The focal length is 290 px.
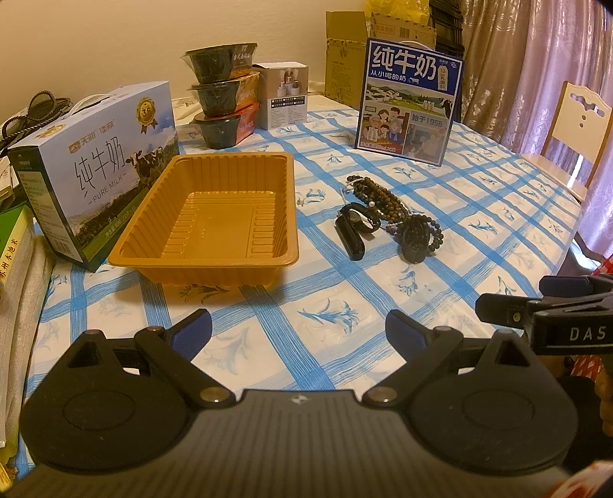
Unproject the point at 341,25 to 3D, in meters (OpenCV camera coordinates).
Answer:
(0.168, -0.846, 0.866)

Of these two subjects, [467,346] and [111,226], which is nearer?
[467,346]

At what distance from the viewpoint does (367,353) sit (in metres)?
0.268

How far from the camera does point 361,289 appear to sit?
33.3 centimetres

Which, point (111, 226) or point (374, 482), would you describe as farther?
point (111, 226)

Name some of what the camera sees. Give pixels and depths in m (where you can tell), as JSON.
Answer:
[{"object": "empty orange plastic tray", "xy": [214, 214], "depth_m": 0.440}, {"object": "dark blue milk box", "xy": [410, 104], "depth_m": 0.567}, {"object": "small white box", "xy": [287, 95], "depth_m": 0.720}, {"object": "white chair", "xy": [575, 126]}, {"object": "pale blue milk carton box", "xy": [95, 164], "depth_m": 0.303}, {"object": "black band", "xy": [416, 238]}]

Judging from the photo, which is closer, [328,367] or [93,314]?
[328,367]

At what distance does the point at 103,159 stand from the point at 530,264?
2.252 feet

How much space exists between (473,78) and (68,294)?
236.7 centimetres

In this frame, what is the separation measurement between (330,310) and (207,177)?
0.320 metres

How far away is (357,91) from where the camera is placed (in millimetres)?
961

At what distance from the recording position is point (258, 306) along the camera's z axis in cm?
31.1

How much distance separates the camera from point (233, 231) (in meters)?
0.410

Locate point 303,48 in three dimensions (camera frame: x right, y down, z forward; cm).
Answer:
(2.6, -98.1, 120.1)

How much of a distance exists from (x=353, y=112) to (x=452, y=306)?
85.5 cm

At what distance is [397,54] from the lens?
501 mm

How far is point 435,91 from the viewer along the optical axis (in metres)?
0.527

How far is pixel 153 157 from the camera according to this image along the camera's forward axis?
424 mm
